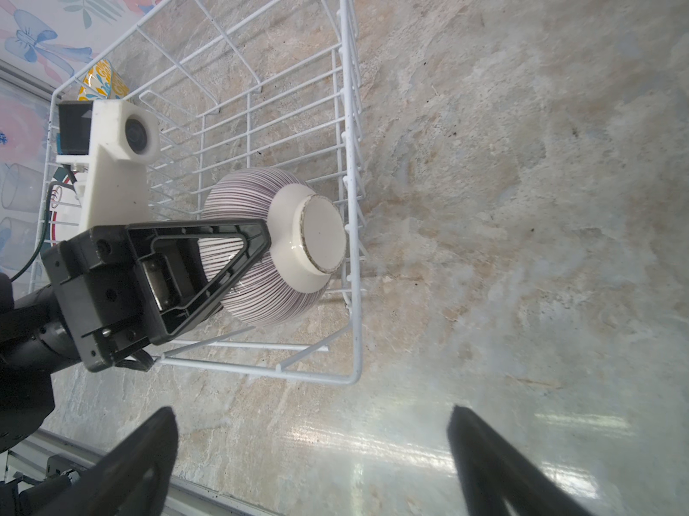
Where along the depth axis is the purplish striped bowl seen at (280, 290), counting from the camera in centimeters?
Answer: Roughly 17.7 cm.
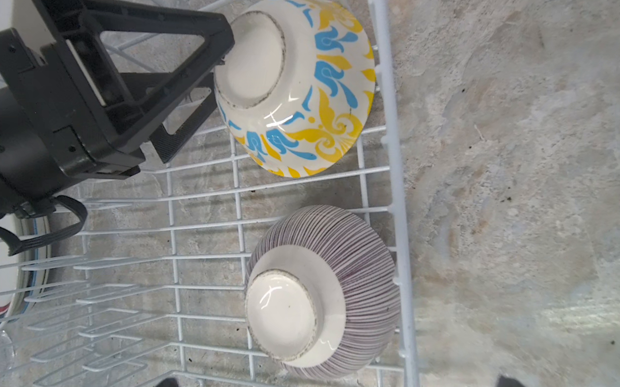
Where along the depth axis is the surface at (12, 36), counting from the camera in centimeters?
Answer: Roughly 16.1 cm.
